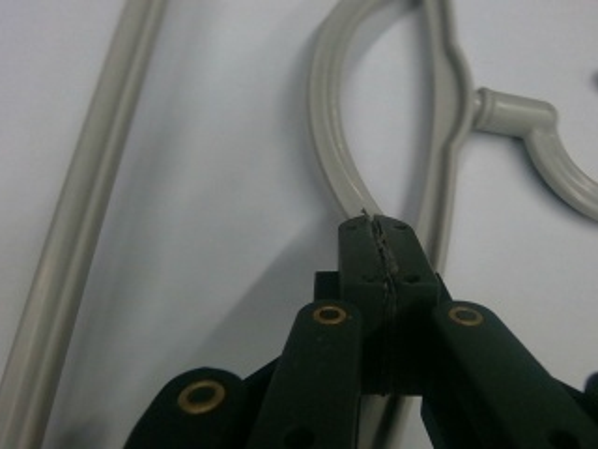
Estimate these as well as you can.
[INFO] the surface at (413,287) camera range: 3 inches
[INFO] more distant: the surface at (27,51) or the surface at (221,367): the surface at (27,51)
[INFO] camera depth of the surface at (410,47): 6 inches
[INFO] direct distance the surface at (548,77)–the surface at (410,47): 2 inches
